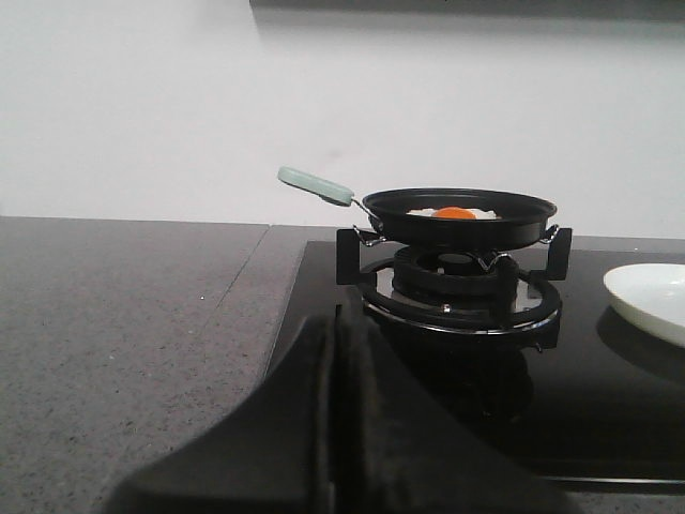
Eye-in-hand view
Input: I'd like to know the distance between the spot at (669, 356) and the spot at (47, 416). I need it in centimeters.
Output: ~41 cm
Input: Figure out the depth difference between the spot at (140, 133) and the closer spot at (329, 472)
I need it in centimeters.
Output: ~65 cm
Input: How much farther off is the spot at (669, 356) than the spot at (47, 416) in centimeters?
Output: ~8 cm
